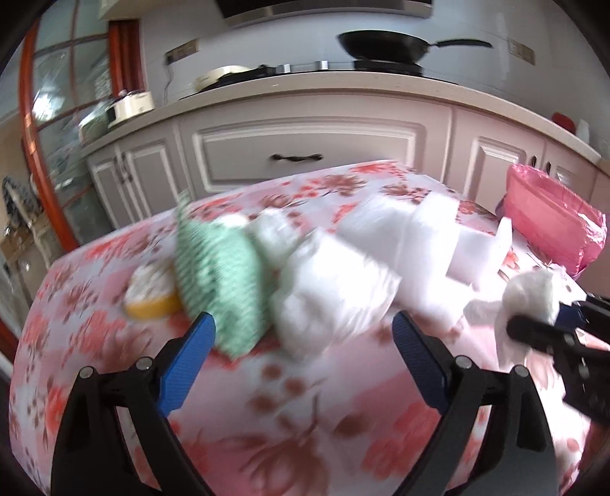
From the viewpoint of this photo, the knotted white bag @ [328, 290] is 13 centimeters away.
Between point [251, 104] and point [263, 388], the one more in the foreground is point [263, 388].
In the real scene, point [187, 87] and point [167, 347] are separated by 144 centimeters, point to point.
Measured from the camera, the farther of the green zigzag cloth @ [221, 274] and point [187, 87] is point [187, 87].
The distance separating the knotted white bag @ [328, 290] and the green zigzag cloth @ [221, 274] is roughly 7 centimeters.
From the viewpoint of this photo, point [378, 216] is 17 centimeters away.
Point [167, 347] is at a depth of 8 centimeters.
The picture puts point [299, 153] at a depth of 55 centimeters.
